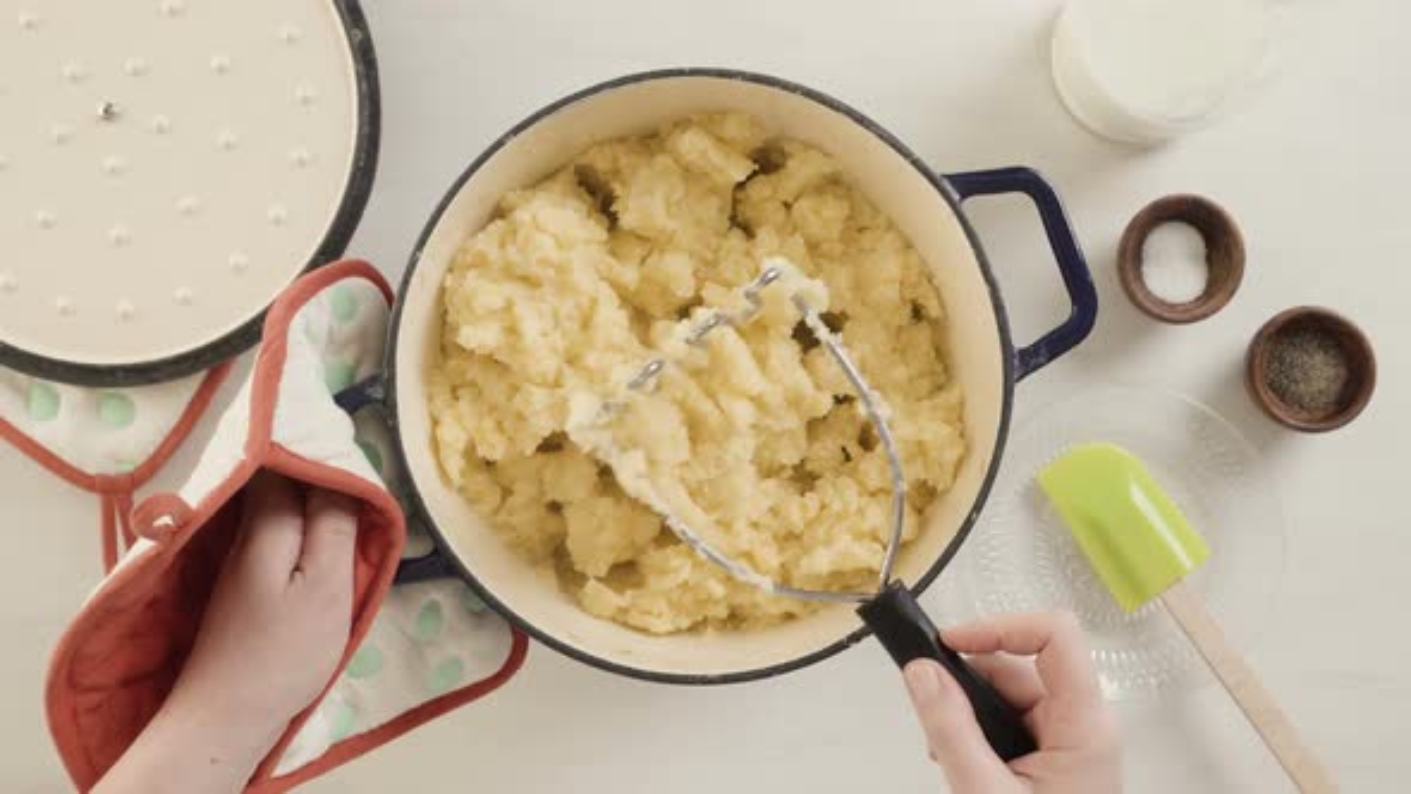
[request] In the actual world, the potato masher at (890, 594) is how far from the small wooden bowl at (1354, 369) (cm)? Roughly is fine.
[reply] about 28 centimetres
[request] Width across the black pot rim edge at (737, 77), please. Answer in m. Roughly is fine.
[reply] about 0.25 metres
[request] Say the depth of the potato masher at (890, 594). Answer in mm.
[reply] about 742 millimetres
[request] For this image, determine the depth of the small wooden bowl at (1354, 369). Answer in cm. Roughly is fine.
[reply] about 88 centimetres
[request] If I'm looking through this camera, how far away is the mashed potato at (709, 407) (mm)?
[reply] about 808 millimetres
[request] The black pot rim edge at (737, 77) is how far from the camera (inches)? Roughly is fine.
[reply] about 31 inches
